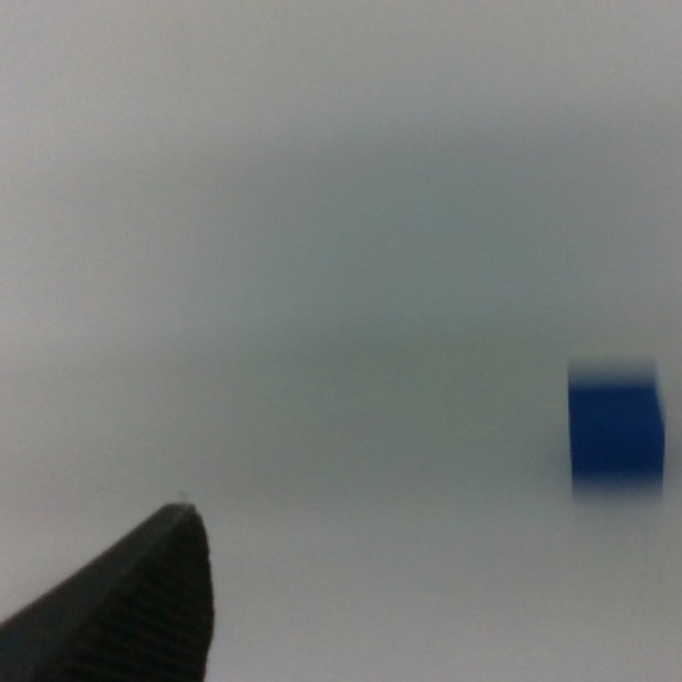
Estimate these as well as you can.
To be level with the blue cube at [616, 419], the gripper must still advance 0.309 meters.
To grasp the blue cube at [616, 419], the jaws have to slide right.
